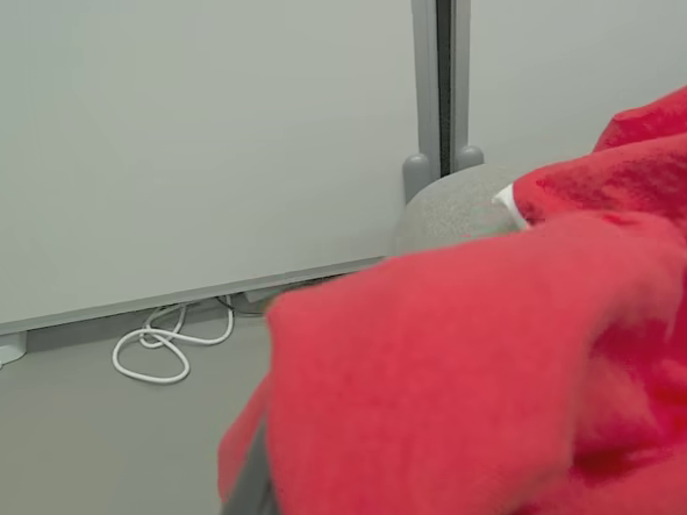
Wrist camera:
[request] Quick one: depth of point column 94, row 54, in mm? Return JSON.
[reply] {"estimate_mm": 683}
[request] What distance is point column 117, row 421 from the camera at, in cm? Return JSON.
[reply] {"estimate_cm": 77.6}
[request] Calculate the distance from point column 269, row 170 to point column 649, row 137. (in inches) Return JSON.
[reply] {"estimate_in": 20.4}
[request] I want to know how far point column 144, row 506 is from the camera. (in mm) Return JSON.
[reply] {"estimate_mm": 659}
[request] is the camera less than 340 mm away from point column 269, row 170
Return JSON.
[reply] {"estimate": false}
